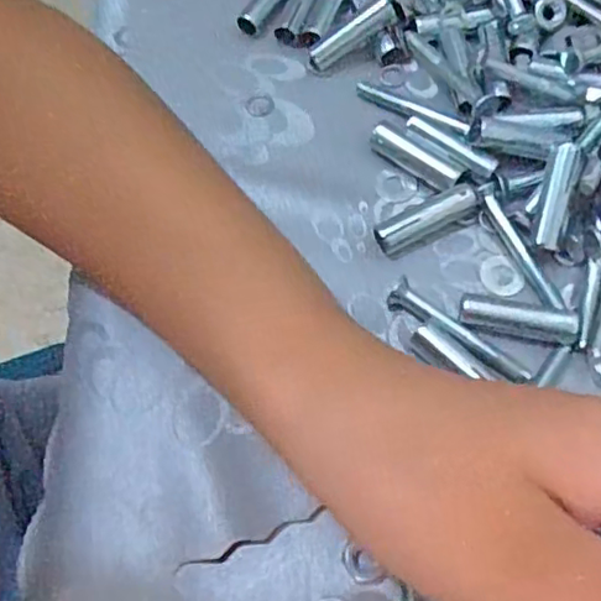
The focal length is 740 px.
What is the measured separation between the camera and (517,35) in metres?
0.308

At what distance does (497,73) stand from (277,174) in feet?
0.324

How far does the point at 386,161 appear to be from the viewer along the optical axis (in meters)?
0.295

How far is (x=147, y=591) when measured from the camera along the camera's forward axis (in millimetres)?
238

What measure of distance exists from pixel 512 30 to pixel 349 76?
0.230 ft

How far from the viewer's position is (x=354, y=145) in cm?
30.0

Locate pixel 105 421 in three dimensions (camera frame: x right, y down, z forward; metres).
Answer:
(-0.068, 0.042, 0.261)

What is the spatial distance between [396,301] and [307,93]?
0.345 feet

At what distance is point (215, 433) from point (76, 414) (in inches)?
2.06

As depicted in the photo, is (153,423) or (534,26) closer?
(153,423)

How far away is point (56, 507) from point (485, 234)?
18.5cm

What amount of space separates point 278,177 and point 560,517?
17.7cm

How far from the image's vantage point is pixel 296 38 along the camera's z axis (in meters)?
0.322

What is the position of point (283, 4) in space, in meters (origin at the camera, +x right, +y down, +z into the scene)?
(-0.007, -0.134, 0.328)

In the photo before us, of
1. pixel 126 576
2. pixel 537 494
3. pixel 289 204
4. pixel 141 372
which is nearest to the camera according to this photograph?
pixel 537 494

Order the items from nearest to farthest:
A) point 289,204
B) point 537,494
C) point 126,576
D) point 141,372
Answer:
point 537,494 < point 126,576 < point 141,372 < point 289,204

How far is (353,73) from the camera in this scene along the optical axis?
317 mm

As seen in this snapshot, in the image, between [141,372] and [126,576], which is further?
[141,372]

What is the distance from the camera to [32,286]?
1.113 m

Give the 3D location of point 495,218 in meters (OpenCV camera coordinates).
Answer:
(0.074, -0.032, 0.286)

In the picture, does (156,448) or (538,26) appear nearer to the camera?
(156,448)

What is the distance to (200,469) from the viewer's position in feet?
0.825

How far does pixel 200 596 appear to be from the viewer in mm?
236
